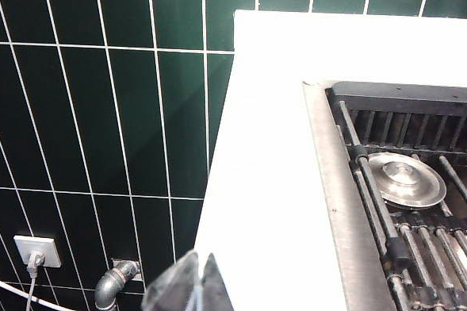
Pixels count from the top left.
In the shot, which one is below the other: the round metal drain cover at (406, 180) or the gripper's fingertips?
The gripper's fingertips
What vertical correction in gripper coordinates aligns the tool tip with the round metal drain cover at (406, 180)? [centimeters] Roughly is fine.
15 down
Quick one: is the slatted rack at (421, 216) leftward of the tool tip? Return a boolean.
False
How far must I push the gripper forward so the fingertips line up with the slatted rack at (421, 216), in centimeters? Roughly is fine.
19
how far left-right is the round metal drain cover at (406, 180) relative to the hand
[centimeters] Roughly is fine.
18 right
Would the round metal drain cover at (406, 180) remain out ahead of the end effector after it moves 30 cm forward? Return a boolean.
False
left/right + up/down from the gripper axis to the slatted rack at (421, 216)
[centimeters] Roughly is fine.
18 right; 16 down
